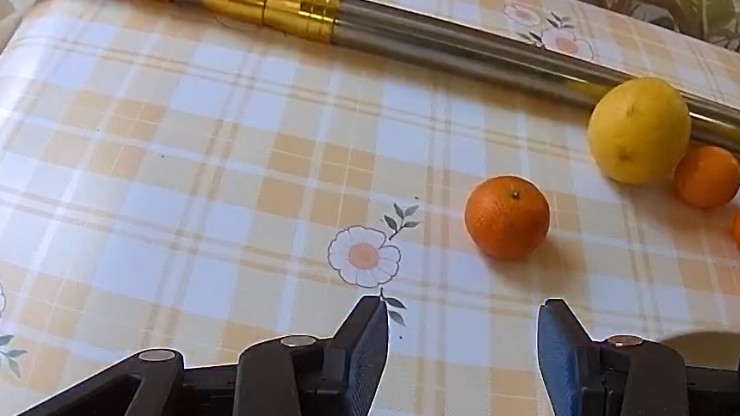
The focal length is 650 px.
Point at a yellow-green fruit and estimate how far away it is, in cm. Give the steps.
Pixel: (640, 124)
Edges: (638, 78), (638, 183)
Apparent size = 183 - 78 = 105 px
Actual size ≈ 5.5 cm
Distance from the camera = focal length · actual size / apparent size = 650 · 5.5 / 105 = 34.0 cm
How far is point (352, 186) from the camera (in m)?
0.294
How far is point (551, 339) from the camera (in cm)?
12.4
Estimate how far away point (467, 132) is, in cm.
34.1
